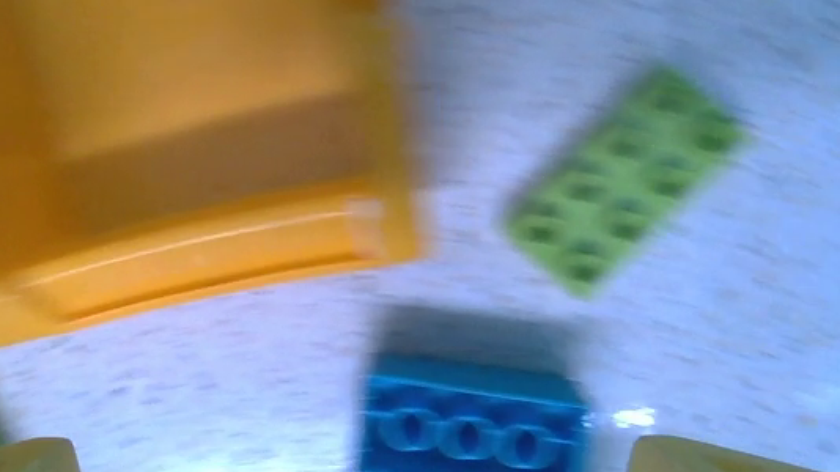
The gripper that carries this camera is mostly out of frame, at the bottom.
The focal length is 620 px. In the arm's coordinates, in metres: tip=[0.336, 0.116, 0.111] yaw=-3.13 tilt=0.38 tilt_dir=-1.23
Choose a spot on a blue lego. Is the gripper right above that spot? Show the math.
Blue lego: at (474, 435)
Going straight down, the gripper lands at: (392, 316)
Gap right in the picture ≈ 0.025 m
Gap up in the picture ≈ -0.030 m
Picture right, in the arm's axes = (cos(yaw), sin(yaw)) = (cos(-3.13), sin(-3.13)) = (-1.000, -0.012)
Picture up, in the arm's axes = (-sin(yaw), cos(yaw)) = (0.012, -1.000)
Move = gap right * picture right + gap up * picture up = 0.025 * (-1.000, -0.012) + (-0.030) * (0.012, -1.000) = (-0.025, 0.030) m
New position = tip + move = (0.336, 0.116) + (-0.025, 0.030) = (0.311, 0.146) m
Length of the move = sqrt((-0.025)^2 + 0.030^2) = 0.039 m
Lined up (within 0.02 m)? 0.039 >= 0.02, so no
